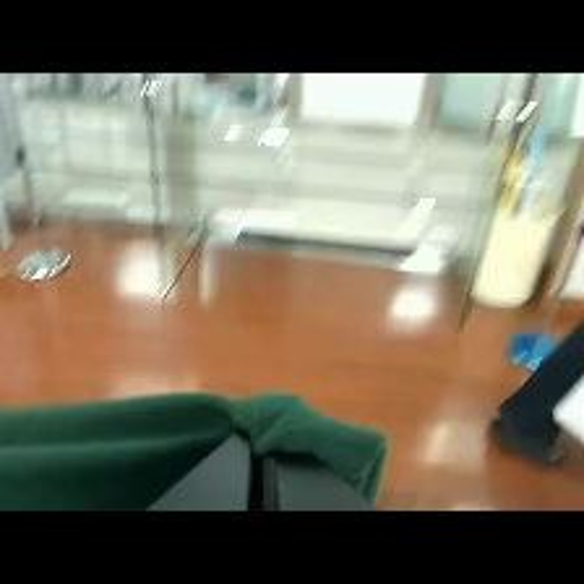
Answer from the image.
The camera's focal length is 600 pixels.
<question>How far does the camera sit from the surface at (324,238)? Round it.</question>
<answer>1.4 meters</answer>
